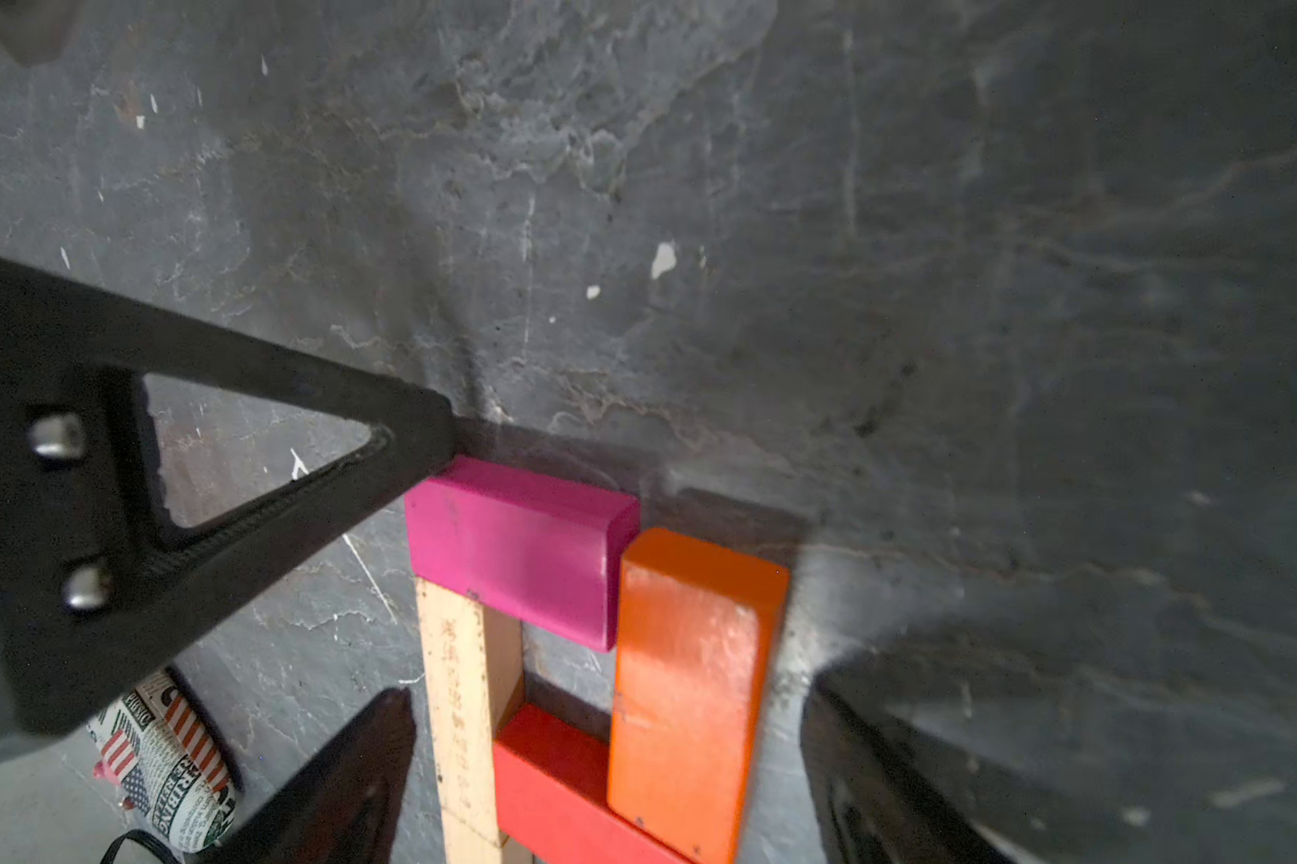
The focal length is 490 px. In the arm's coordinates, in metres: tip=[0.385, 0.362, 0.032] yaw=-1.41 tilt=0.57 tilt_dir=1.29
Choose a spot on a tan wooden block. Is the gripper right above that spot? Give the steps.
Tan wooden block: pixel (460, 678)
Going straight down, the gripper lands at: (629, 697)
Offset right in the image ~ -0.050 m
Offset up in the image ~ -0.016 m, ignoring height (the point only appears above the landing spot because of the viewpoint)
Image right, in the arm's axes = (cos(yaw), sin(yaw)) = (cos(-1.41), sin(-1.41)) = (0.160, -0.987)
Image up, in the arm's axes = (-sin(yaw), cos(yaw)) = (0.987, 0.160)
Move = offset right * image right + offset up * image up = -0.050 * (0.160, -0.987) + (-0.016) * (0.987, 0.160) = (-0.024, 0.047) m
Target = tip + move = (0.385, 0.362) + (-0.024, 0.047) = (0.361, 0.409) m
Distance to move = sqrt((-0.024)**2 + 0.047**2) = 0.053 m
Lined up (within 0.02 m)? 0.053 >= 0.02, so no
